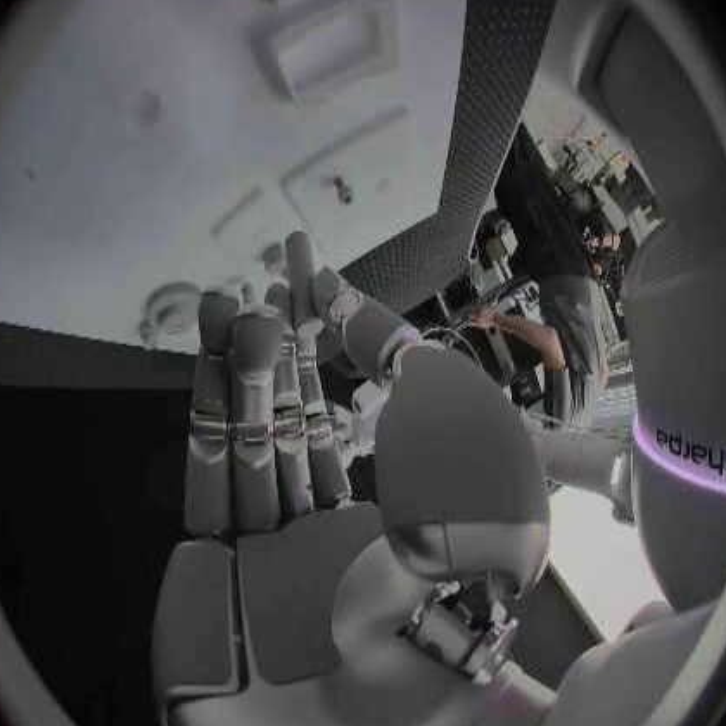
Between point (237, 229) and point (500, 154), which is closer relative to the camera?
point (237, 229)

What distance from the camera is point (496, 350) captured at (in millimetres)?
1116

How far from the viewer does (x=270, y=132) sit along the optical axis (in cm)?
11.5

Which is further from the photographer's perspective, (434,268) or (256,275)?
(434,268)

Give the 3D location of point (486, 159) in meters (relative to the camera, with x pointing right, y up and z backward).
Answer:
(0.162, 0.211, -0.233)

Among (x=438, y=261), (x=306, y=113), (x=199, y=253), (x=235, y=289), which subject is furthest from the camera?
(x=438, y=261)

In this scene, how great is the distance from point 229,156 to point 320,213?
0.100 m

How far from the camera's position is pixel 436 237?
14.49 inches

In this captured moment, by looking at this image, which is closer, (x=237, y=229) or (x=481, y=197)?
(x=237, y=229)

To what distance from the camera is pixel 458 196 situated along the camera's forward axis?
28.5cm

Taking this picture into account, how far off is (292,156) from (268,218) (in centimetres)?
5.3

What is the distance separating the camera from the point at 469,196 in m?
0.295

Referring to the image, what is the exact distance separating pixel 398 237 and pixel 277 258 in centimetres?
19.1

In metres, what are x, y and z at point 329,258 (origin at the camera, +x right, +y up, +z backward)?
(-0.042, 0.106, -0.278)

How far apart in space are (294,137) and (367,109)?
5.5 centimetres

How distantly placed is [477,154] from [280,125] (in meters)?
0.233

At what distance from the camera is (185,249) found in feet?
0.488

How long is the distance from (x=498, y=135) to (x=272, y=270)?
288 millimetres

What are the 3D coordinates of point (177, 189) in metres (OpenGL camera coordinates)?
(-0.122, 0.094, -0.106)

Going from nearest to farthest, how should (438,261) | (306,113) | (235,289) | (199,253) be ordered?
(306,113)
(199,253)
(235,289)
(438,261)

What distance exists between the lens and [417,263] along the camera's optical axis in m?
0.432

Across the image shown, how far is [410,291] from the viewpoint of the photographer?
0.554 m

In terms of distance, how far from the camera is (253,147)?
11.8 centimetres
